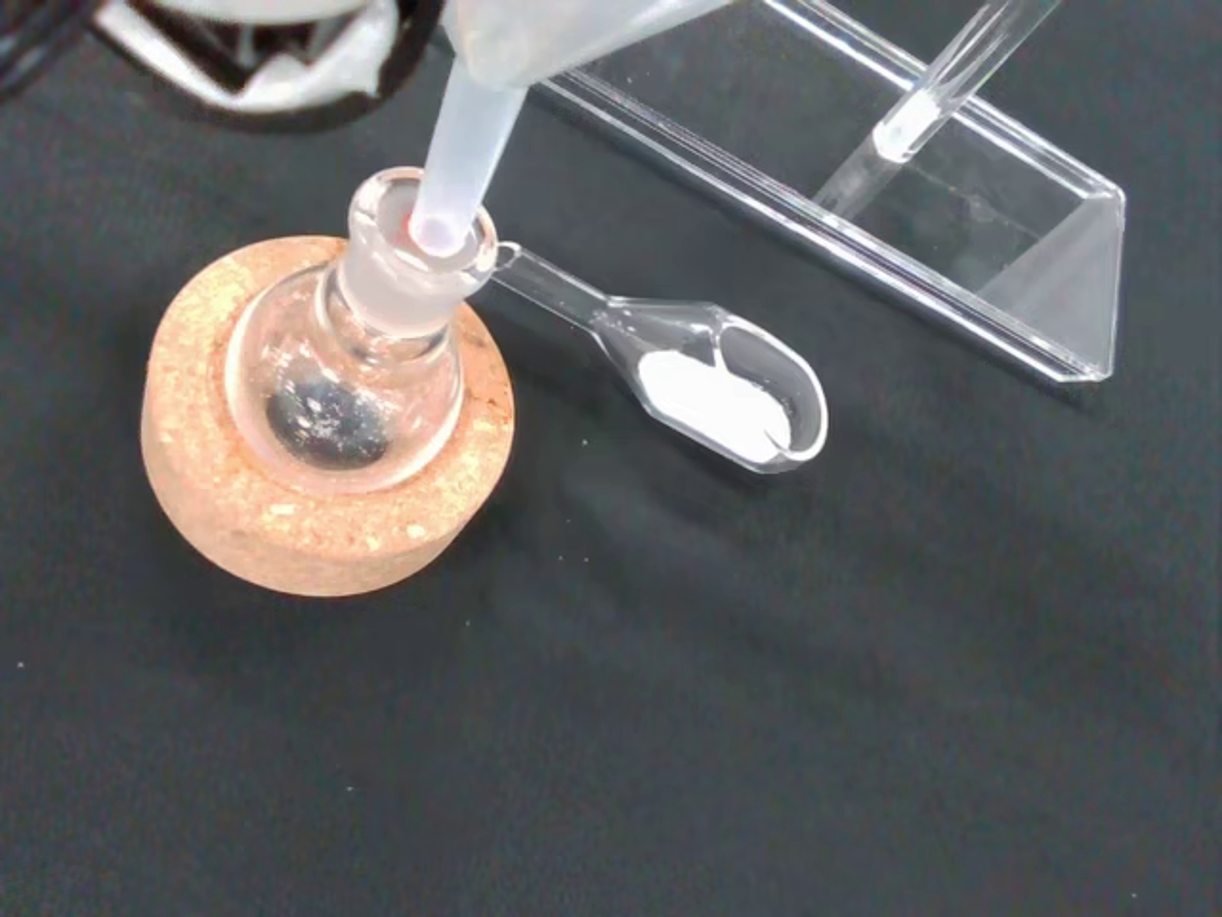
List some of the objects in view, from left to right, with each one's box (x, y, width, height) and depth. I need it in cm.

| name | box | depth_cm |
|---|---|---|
| round-bottom glass flask | [223, 168, 275, 325] | 23.7 |
| glass weighing scoop | [493, 243, 336, 231] | 32.3 |
| clear acrylic stand | [544, 0, 581, 382] | 41.4 |
| white powder | [638, 352, 154, 112] | 32.6 |
| white powder | [873, 90, 70, 74] | 39.6 |

